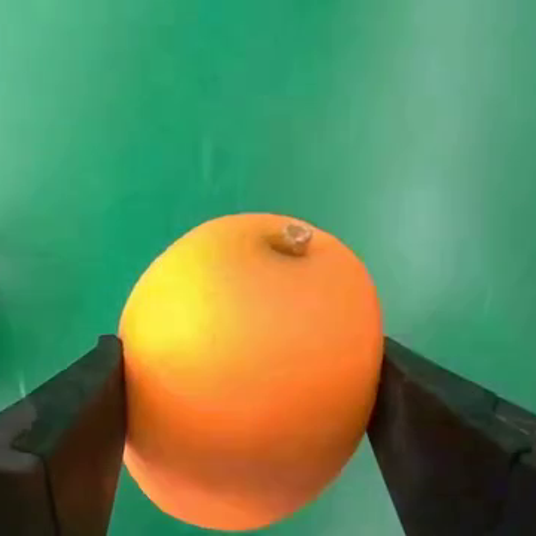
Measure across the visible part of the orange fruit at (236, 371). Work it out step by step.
Actual span ≈ 4.7 cm
Opposite edges: (126, 377), (380, 365)
Span in the image = √((380 − 126)² + (377 − 365)²) = 254 px
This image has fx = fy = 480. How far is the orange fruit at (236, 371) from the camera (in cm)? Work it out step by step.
Depth = focal length × actual span / span in the image = 480 × 4.7 / 254 = 8.9 cm
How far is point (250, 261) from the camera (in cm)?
8.8
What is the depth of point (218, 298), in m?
0.08
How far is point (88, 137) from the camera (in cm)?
22.6
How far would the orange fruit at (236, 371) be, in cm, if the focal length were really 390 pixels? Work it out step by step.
Depth = focal length × actual span / span in the image = 390 × 4.7 / 254 = 7.2 cm
